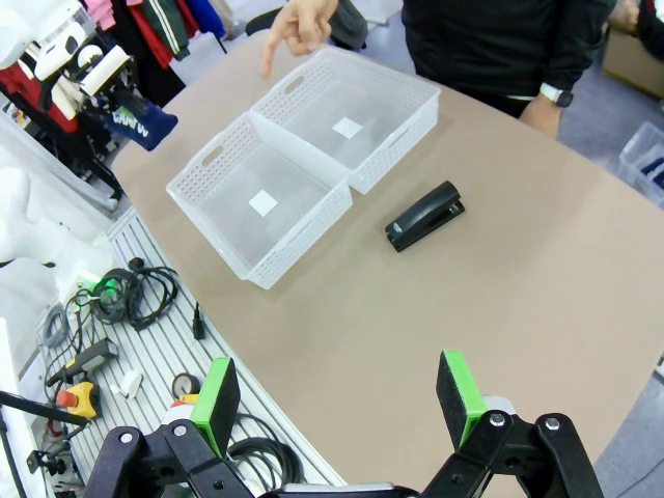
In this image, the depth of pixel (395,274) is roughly 51.8 cm.
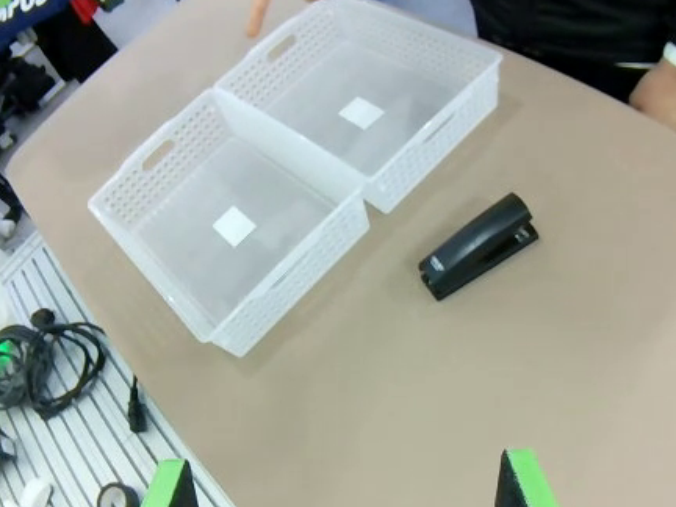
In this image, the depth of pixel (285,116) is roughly 72.5 cm.
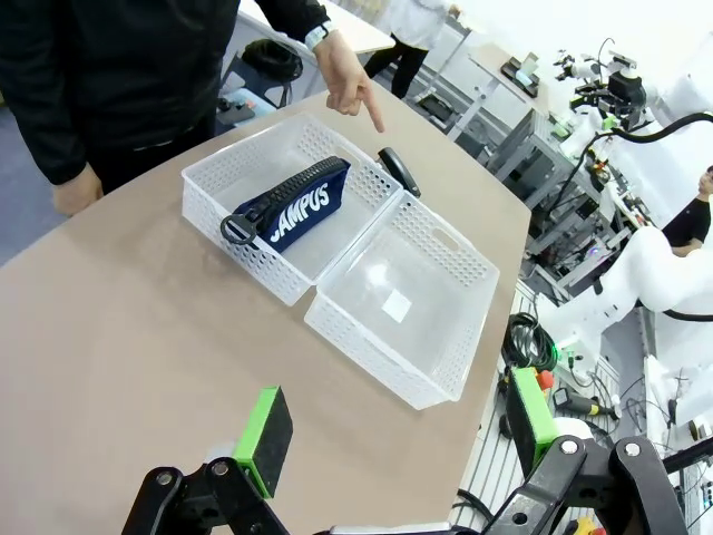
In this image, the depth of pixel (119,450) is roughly 31.4 cm.
